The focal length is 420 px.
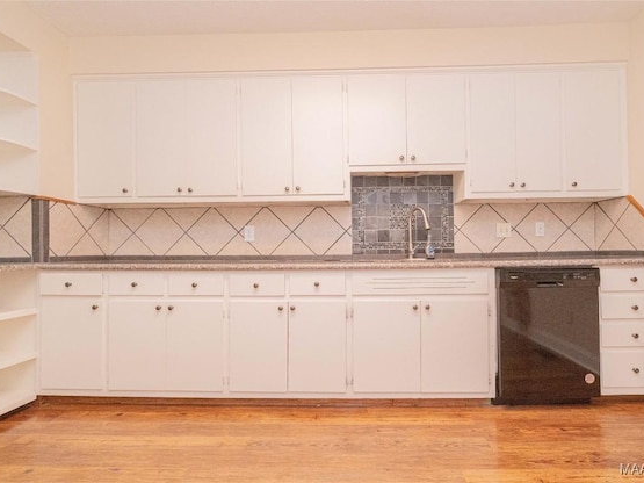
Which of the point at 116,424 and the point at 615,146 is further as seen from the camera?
the point at 615,146

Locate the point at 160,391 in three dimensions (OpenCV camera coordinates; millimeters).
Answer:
(-1028, 957, 2674)

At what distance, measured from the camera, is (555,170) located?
2967 millimetres

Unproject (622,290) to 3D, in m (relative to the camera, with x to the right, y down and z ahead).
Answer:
(1.87, 0.31, 2.62)

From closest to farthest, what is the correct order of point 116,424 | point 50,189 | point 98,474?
1. point 98,474
2. point 116,424
3. point 50,189

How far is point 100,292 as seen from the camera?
8.84 ft

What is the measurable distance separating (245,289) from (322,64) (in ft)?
5.53

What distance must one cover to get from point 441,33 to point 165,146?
215cm

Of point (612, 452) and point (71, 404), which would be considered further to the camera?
point (71, 404)

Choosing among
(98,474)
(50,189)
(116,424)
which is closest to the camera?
(98,474)

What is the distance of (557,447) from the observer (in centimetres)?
207

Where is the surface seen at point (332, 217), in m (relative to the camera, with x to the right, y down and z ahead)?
(0.08, -0.19, 3.34)

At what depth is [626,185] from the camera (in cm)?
294

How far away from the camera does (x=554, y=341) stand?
8.34ft

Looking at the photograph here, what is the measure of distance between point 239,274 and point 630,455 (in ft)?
7.36

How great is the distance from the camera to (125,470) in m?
1.90

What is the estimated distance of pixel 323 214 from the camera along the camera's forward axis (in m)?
3.34

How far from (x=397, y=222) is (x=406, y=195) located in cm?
22

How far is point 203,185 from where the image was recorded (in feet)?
10.0

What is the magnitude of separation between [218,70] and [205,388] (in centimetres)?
220

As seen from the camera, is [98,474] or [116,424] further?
[116,424]

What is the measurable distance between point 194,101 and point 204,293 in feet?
4.60

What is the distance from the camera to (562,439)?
7.06 feet
